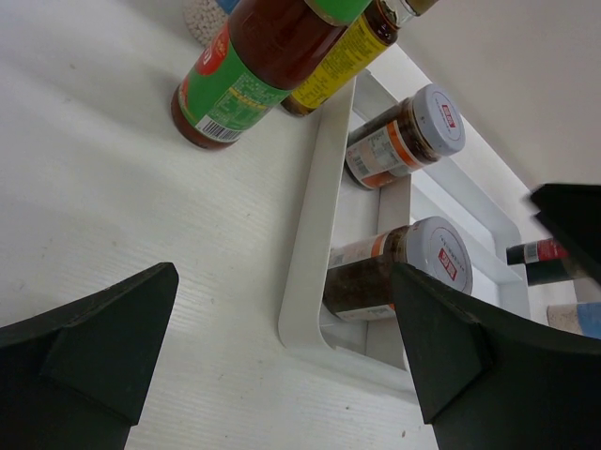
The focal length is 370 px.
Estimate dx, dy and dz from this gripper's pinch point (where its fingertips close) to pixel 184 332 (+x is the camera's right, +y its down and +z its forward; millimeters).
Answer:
(-60, 44, 66)

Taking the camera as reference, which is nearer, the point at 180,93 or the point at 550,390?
the point at 550,390

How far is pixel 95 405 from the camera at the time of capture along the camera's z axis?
9.2 centimetres

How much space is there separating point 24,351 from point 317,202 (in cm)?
23.4

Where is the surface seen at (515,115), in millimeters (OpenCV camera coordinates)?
(384, -199, 628)

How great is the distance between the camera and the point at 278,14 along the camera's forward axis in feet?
0.560

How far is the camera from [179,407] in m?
0.202

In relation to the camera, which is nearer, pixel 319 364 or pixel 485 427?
pixel 485 427

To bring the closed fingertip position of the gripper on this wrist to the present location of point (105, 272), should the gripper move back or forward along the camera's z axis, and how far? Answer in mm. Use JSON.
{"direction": "forward", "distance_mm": 48}

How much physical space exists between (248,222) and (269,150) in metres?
0.070

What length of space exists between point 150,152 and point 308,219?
0.123 meters

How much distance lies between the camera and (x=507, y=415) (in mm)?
69

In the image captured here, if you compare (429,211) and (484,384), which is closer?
(484,384)

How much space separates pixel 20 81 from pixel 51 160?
4.7 cm

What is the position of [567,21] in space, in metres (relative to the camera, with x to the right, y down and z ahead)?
(0.366, -0.280, 0.485)

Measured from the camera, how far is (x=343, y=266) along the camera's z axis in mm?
273

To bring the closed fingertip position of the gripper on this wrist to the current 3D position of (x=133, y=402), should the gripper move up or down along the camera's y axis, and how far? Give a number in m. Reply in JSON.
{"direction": "down", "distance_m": 0.037}

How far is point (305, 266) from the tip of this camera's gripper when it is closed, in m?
0.111

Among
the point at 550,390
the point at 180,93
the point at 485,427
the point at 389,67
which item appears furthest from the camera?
the point at 389,67

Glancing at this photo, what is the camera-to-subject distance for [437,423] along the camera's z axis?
0.337 ft

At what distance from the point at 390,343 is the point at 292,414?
0.315ft

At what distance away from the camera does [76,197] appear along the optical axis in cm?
19.9

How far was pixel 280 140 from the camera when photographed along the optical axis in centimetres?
31.2

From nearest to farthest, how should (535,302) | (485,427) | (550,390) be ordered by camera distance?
(550,390)
(485,427)
(535,302)

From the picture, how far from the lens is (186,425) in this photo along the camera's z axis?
7.93 inches

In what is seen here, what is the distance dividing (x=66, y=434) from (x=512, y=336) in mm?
98

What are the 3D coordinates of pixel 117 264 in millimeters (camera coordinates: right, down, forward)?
(-98, 19, 202)
